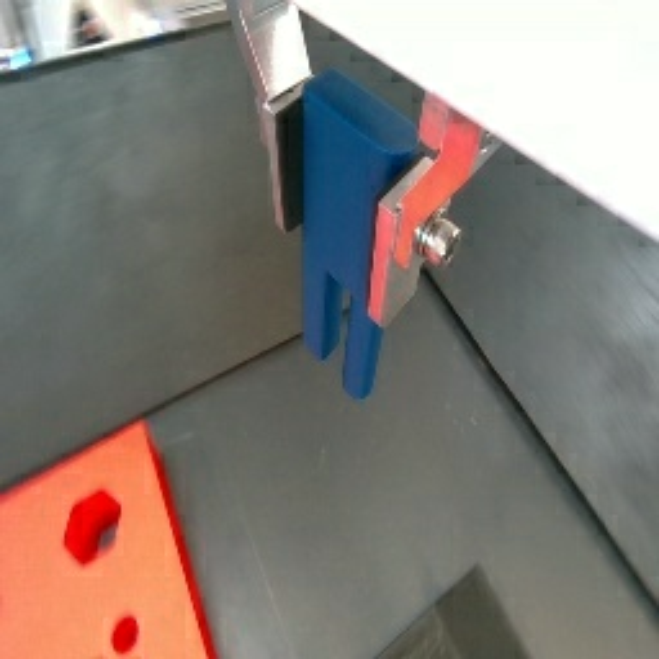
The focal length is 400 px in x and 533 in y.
Prompt: Out of point (63, 248) and point (521, 377), which is closer in? Answer in JSON.
Response: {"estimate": "point (63, 248)"}

Prompt: how far apart point (570, 279) and point (63, 248)
(in cm) Answer in JSON.
Response: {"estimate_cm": 41.9}

Prompt: How far is point (52, 199) from me, looking through this camera? (in cm) Answer in JSON.
Response: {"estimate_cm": 29.5}

Prompt: From the camera's point of view, is point (230, 176) or point (495, 220) farther away? Answer in JSON.
Response: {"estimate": "point (495, 220)"}

Prompt: Depth-wise, which is further back, point (299, 595) or point (570, 279)? Answer in JSON.
Response: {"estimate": "point (570, 279)"}

Prompt: Point (495, 220) from point (52, 199), distance? (in cm) Answer in JSON.
Response: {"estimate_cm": 38.5}

